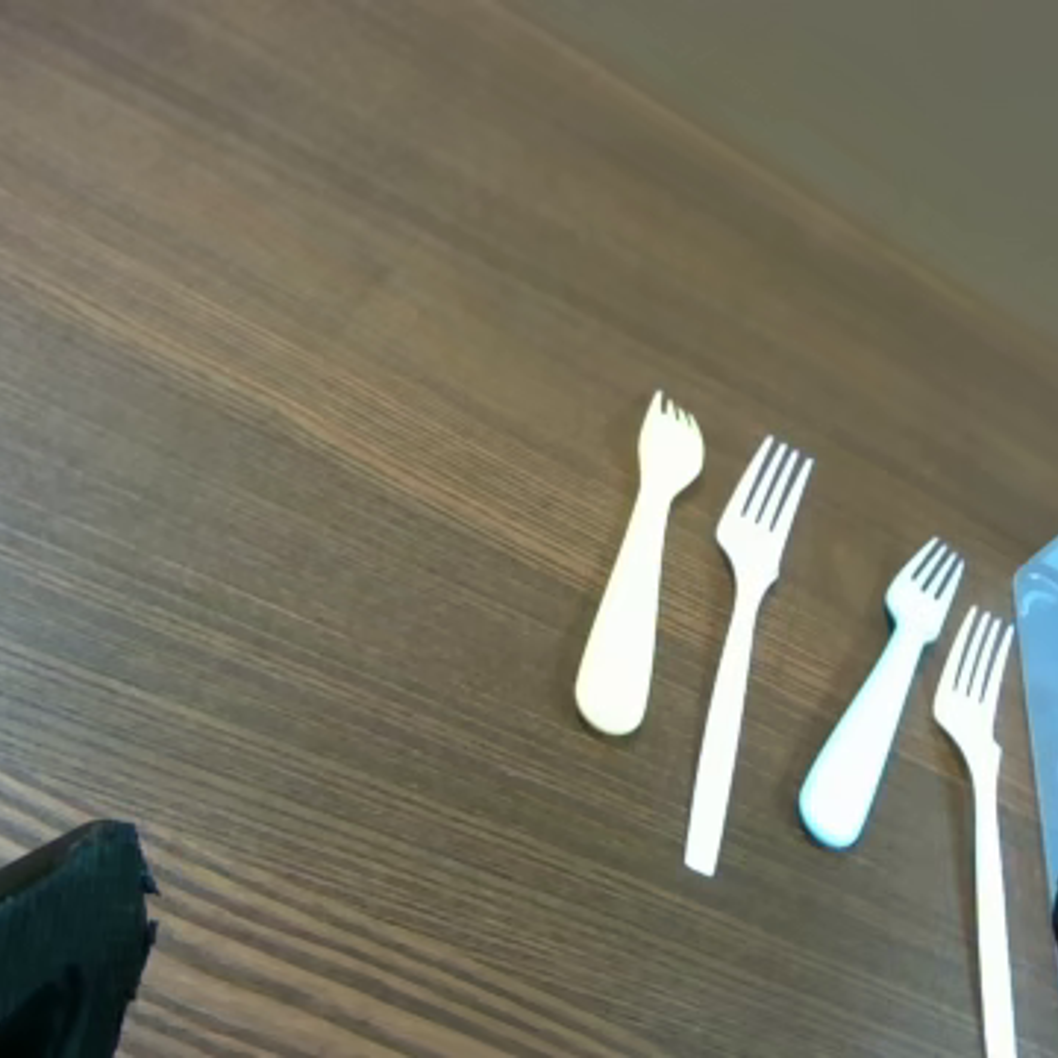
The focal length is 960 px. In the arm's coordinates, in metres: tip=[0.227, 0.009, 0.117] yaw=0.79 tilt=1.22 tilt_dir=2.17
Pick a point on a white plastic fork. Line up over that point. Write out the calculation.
White plastic fork: pixel (850, 765)
Going straight down, the gripper lands: below the image
Offset right in the image ≈ 0.154 m
Offset up in the image ≈ 0.107 m
Image right, in the arm's axes = (cos(yaw), sin(yaw)) = (cos(0.79), sin(0.79)) = (0.704, 0.710)
Image up, in the arm's axes = (-sin(yaw), cos(yaw)) = (-0.710, 0.704)
Move = offset right × image right + offset up × image up = 0.154 × (0.704, 0.710) + 0.107 × (-0.710, 0.704) = (0.032, 0.185) m
Target = tip + move = (0.227, 0.009) + (0.032, 0.185) = (0.259, 0.194) m
Length of the move = √(0.032² + 0.185²) = 0.188 m
Lined up already (within 0.02 m)? 0.188 ≥ 0.02, so no
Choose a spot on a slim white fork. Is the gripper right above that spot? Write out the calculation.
Slim white fork: pixel (759, 515)
Going straight down, the gripper lands: below the image
Offset right in the image ≈ 0.132 m
Offset up in the image ≈ 0.207 m
Image right, in the arm's axes = (cos(yaw), sin(yaw)) = (cos(0.79), sin(0.79)) = (0.704, 0.710)
Image up, in the arm's axes = (-sin(yaw), cos(yaw)) = (-0.710, 0.704)
Move = offset right × image right + offset up × image up = 0.132 × (0.704, 0.710) + 0.207 × (-0.710, 0.704) = (-0.054, 0.239) m
Target = tip + move = (0.227, 0.009) + (-0.054, 0.239) = (0.173, 0.248) m
Length of the move = √((-0.054)² + 0.239²) = 0.245 m
Lined up (within 0.02 m)? 0.245 ≥ 0.02, so no
